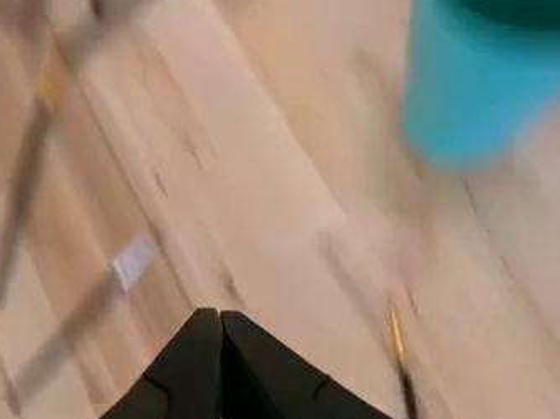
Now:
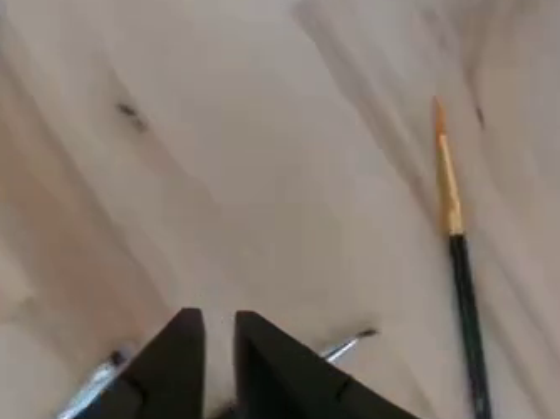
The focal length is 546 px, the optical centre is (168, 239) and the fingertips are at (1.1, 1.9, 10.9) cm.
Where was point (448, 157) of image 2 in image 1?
[395, 321]
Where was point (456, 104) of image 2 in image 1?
[400, 297]
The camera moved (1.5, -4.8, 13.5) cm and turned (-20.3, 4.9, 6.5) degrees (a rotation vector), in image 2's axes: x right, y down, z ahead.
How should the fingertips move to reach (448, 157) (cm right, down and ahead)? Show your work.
Match in image 1: (395, 321)
Lens distortion: small
Without the rotation = (395, 321) rotated by (20.3, -4.9, -6.5) degrees = (342, 103)
Disparity in x = 342 − 448 = -106 px
Pixels from centre = 342 − 168 = 174 px
Depth = (focal length × move right − pixels from centre × move ahead) ÷ disparity = (546 × 1.5 − 174 × 13.5) ÷ (-106) = (819 − 2349) ÷ (-106) = -1530 ÷ (-106) = 14.4 cm
Right of the camera = (x − centre x) × depth ÷ focal length = (448 − 168) × 14.4 ÷ 546 = 7.4 cm
Down from the camera = (y − centre y) × depth ÷ focal length = (157 − 239) × 14.4 ÷ 546 = -2.2 cm
Offset = (right, down, depth) − fingertips = (7.4, -2.2, 14.4) − (1.1, 1.9, 10.9) = (6.3, -4.1, 3.5) cm
Would the fingertips close on that exact spot? no
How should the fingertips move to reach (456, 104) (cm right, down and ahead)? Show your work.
Match in image 1: (400, 297)
Lens distortion: small
Without the rotation = (400, 297) rotated by (20.3, -4.9, -6.5) degrees = (347, 77)
Disparity in x = 347 − 456 = -109 px
Pixels from centre = 347 − 168 = 179 px
Depth = (focal length × move right − pixels from centre × move ahead) ÷ disparity = (546 × 1.5 − 179 × 13.5) ÷ (-109) = (819 − 2416.5) ÷ (-109) = -1597.5 ÷ (-109) = 14.7 cm
Right of the camera = (x − centre x) × depth ÷ focal length = (456 − 168) × 14.7 ÷ 546 = 7.8 cm
Down from the camera = (y − centre y) × depth ÷ focal length = (104 − 239) × 14.7 ÷ 546 = -3.6 cm
Offset = (right, down, depth) − fingertips = (7.8, -3.6, 14.7) − (1.1, 1.9, 10.9) = (6.7, -5.5, 3.8) cm
Would the fingertips close on that exact spot? no
